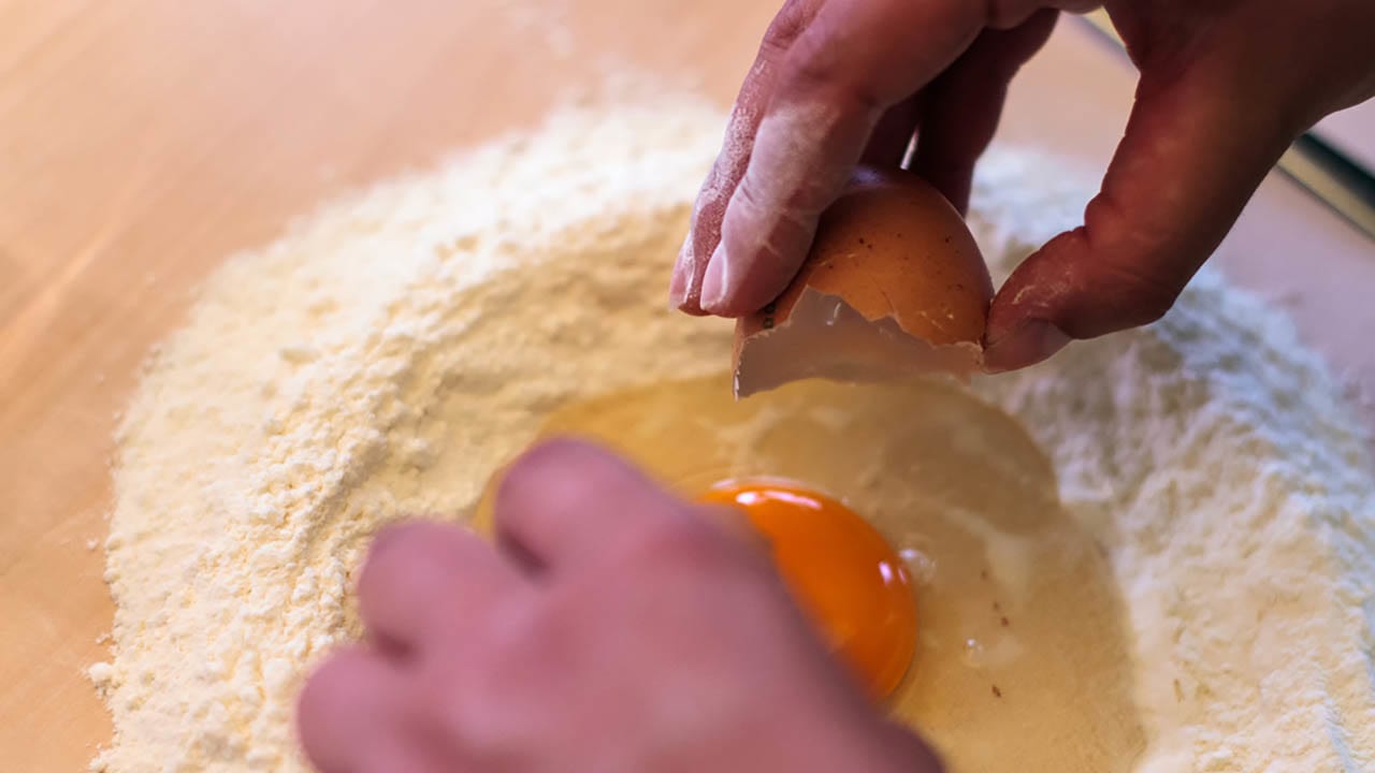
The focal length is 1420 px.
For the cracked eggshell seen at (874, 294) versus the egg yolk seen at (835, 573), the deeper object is the egg yolk.
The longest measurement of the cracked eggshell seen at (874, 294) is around 4.2 cm.
